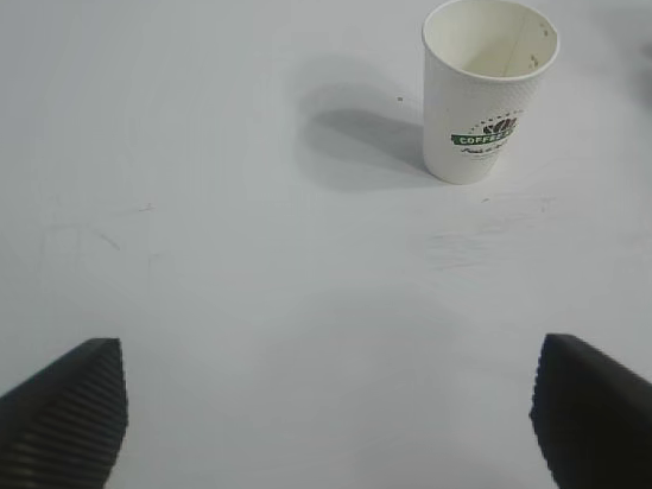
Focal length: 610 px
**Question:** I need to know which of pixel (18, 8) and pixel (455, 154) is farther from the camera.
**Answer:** pixel (18, 8)

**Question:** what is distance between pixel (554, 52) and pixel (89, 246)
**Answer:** 334 mm

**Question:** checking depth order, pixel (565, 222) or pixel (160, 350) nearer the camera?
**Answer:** pixel (160, 350)

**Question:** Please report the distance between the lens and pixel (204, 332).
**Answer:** 391 mm

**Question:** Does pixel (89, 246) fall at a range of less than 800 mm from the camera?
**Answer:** yes

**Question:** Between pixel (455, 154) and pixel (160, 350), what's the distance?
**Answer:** 239 mm

